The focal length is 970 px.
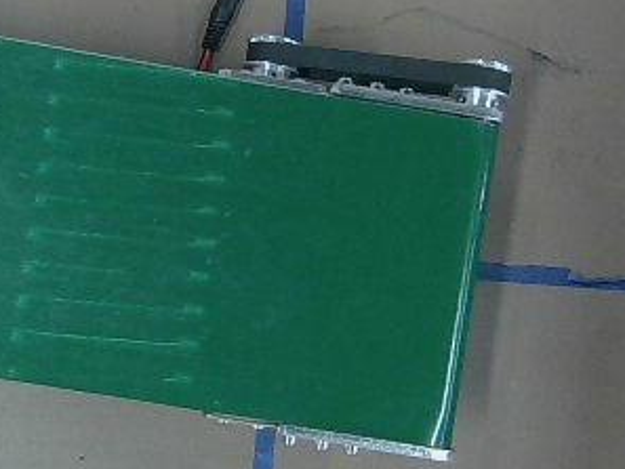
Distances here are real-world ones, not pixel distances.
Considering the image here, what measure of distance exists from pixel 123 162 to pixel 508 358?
0.229 meters

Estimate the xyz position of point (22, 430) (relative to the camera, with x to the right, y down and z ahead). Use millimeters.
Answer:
(-146, 99, 479)

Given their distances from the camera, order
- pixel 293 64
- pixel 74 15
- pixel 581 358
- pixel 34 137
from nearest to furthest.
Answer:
pixel 34 137 < pixel 293 64 < pixel 74 15 < pixel 581 358

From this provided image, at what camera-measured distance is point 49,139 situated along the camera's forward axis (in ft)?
1.382

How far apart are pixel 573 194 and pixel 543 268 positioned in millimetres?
42

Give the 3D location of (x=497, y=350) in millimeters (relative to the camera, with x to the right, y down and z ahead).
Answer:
(96, 61, 517)

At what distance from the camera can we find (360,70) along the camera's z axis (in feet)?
1.485

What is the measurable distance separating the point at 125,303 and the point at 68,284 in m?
0.026

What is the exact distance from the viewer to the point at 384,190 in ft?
1.445

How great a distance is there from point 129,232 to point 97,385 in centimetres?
6.9

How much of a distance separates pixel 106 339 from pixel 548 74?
272 mm

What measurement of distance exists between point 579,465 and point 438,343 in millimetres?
137

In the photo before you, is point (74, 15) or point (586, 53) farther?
point (586, 53)

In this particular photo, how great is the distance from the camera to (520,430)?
51.7cm

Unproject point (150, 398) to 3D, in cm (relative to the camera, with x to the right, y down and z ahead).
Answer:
(-7.1, 7.2, 42.3)

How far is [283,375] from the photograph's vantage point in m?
0.431

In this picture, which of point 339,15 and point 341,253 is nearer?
point 341,253

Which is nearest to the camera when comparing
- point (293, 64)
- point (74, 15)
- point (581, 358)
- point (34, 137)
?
point (34, 137)

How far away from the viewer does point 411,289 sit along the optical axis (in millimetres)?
441

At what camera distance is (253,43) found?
46.2 cm

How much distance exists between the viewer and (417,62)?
1.477 feet

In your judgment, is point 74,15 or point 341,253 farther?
point 74,15

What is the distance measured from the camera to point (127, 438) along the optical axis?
0.486 meters
